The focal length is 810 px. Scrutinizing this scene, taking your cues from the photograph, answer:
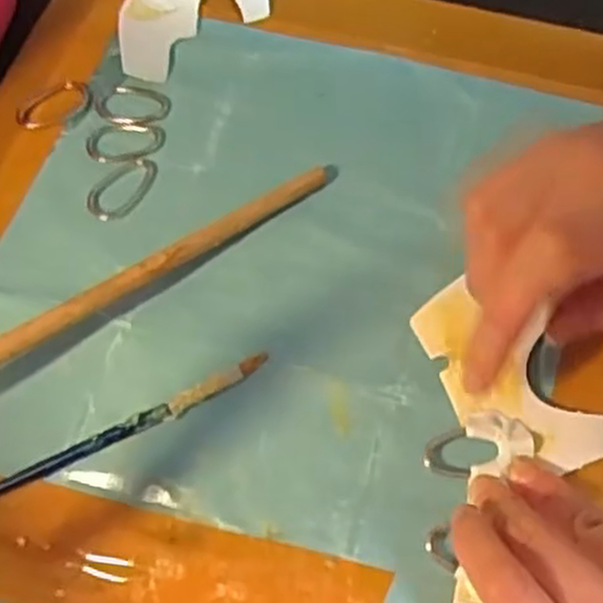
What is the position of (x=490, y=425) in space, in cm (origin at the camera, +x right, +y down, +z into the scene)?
(7.4, 4.8, 31.1)

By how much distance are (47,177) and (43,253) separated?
3.8 cm

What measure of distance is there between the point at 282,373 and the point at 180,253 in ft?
0.213

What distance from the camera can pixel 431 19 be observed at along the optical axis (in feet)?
1.297

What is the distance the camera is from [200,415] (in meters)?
0.332

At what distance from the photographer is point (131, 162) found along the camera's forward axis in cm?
38.2

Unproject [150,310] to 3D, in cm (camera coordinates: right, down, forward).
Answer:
(-6.1, 0.3, 34.8)

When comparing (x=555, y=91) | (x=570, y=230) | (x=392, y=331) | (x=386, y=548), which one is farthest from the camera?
(x=555, y=91)

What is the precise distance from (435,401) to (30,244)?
0.620 feet

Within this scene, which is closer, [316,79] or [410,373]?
[410,373]

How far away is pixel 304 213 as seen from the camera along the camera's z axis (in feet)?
1.180

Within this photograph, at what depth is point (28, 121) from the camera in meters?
0.399

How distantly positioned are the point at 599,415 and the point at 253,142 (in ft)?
0.639

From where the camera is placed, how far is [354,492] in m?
0.313

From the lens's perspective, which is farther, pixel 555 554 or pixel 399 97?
pixel 399 97

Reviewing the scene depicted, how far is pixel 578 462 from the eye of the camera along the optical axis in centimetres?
30.4

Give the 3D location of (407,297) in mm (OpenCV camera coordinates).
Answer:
(45, -2, 339)

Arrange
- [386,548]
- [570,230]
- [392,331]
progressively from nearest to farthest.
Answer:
[570,230] → [386,548] → [392,331]

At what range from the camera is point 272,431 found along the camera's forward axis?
32.6cm

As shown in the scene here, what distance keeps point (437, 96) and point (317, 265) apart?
0.342ft

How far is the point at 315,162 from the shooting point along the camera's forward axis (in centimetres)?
37.0

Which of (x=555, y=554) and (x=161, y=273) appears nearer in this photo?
(x=555, y=554)

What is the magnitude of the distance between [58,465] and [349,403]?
114 millimetres
